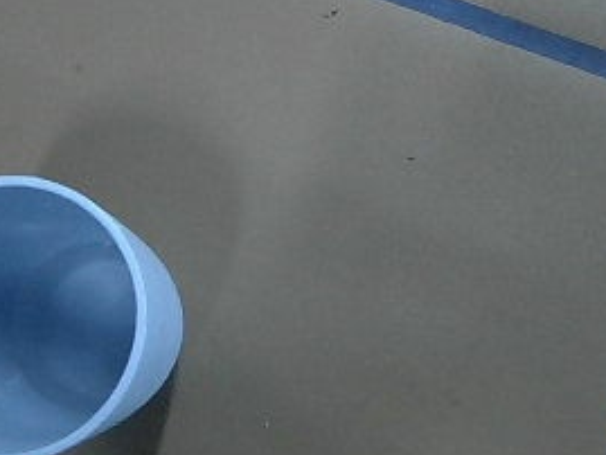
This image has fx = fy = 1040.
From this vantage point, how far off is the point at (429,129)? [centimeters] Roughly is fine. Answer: around 39 centimetres
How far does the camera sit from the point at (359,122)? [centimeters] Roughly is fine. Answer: around 39 centimetres
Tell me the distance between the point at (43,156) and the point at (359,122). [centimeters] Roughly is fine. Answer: around 12 centimetres
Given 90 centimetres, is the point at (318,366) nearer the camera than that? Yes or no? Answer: yes
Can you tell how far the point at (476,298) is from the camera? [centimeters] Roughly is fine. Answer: around 38 centimetres
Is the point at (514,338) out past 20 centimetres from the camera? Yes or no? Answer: yes
